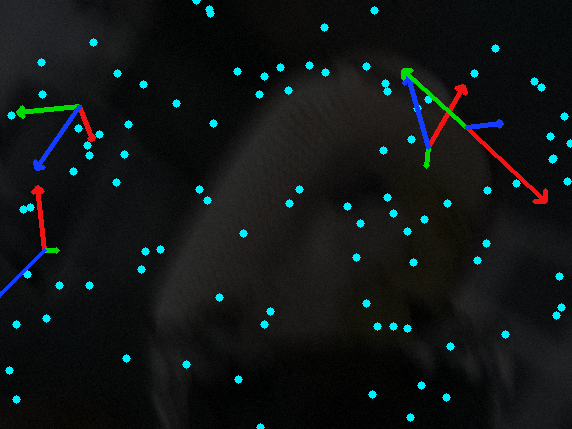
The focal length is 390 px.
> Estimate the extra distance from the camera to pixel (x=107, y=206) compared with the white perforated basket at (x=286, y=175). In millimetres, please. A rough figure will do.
95 millimetres
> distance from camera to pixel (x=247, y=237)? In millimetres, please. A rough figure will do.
525 millimetres
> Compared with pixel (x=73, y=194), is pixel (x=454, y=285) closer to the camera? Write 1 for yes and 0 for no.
1
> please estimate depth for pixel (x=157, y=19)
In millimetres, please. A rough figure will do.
1071 millimetres
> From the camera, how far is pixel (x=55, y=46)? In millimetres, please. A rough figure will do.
918 millimetres
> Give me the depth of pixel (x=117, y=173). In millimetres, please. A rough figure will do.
592 millimetres
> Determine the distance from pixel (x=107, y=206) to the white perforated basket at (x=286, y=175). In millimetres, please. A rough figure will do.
295 millimetres
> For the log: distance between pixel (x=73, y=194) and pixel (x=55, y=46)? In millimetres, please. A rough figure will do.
349 millimetres
